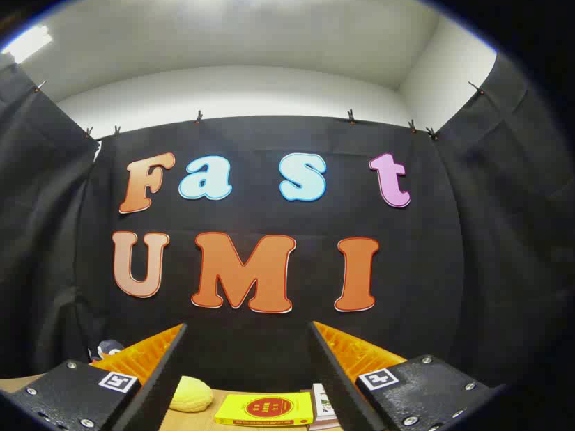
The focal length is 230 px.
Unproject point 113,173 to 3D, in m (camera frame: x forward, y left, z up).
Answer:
(1.077, 1.030, 0.322)

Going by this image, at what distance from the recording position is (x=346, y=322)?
759 millimetres

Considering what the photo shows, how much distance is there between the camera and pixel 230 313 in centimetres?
76.3

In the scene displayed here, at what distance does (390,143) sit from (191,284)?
126.0 centimetres

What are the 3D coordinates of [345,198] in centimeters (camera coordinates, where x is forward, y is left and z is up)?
(96.7, -25.1, 8.8)

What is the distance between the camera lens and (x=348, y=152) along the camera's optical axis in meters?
1.079

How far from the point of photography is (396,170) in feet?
3.432

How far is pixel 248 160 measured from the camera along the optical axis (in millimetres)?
1051

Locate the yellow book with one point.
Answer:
(265,409)

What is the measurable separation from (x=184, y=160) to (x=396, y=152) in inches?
43.85

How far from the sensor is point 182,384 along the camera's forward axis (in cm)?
45.2

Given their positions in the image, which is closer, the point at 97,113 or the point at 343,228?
the point at 343,228

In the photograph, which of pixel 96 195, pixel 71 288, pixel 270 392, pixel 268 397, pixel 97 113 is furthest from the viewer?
pixel 97 113

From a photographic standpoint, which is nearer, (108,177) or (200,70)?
(108,177)

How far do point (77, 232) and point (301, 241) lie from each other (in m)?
1.245

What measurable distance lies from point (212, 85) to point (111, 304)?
6.489 feet

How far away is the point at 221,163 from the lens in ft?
3.442

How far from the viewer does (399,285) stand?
2.679 feet
